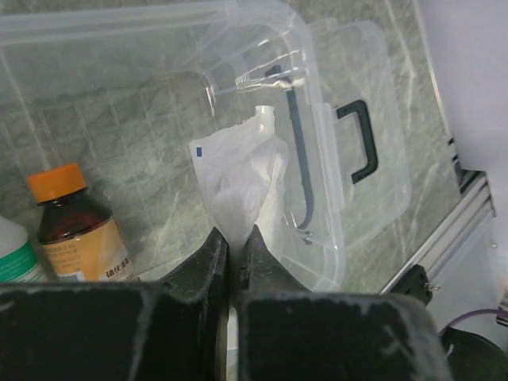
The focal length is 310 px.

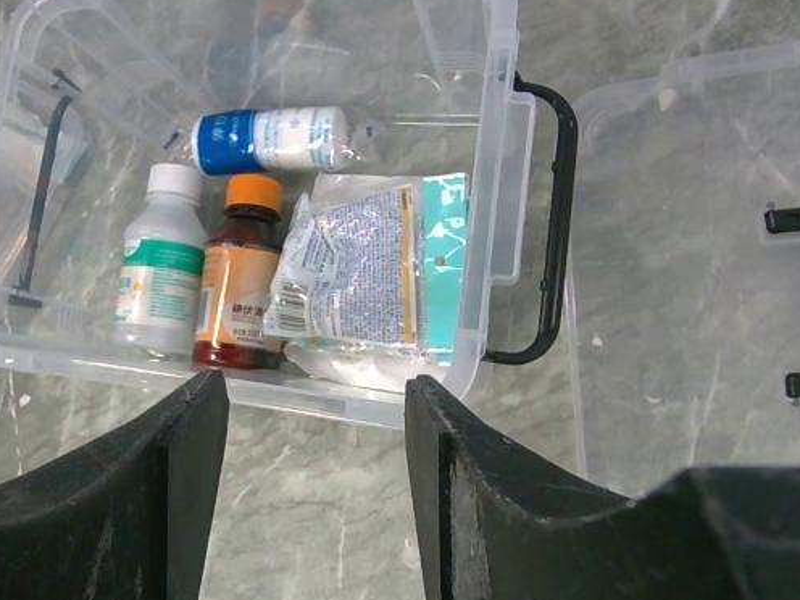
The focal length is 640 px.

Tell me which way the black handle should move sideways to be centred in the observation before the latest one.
left
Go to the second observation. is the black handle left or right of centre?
right
